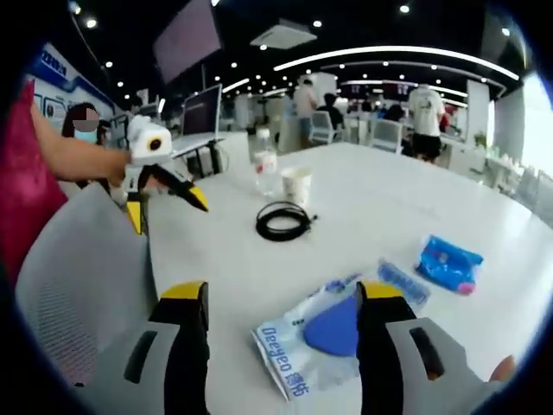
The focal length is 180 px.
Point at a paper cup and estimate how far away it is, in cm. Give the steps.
Location: (296, 185)
Edges: (283, 187), (309, 187)
Size in pixels = 309 - 283 = 26 px
Physical size ≈ 5.9 cm
Distance = focal length × physical size / size in pixels = 180 × 5.9 / 26 = 40.8 cm
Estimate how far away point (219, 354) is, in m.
0.147
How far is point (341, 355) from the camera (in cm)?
13.2
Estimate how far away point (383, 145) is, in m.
2.115
